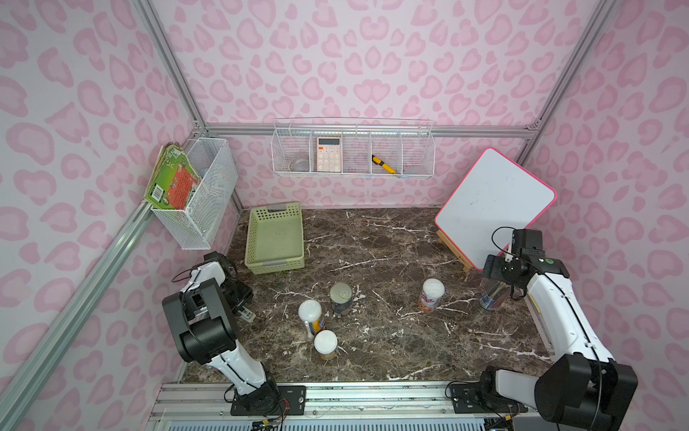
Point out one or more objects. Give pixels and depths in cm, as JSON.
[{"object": "short orange can white lid", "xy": [326, 341], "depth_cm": 78.7}]
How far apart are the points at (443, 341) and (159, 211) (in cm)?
90.1
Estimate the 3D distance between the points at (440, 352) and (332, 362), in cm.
33.6
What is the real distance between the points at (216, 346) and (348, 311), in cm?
46.6
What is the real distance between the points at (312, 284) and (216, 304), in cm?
50.7
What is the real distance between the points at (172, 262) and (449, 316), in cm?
91.2
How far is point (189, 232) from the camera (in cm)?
76.1
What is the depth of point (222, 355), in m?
0.511
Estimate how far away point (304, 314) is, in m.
0.777
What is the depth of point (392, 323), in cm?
89.2
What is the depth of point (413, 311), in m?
0.918
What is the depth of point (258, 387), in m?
0.633
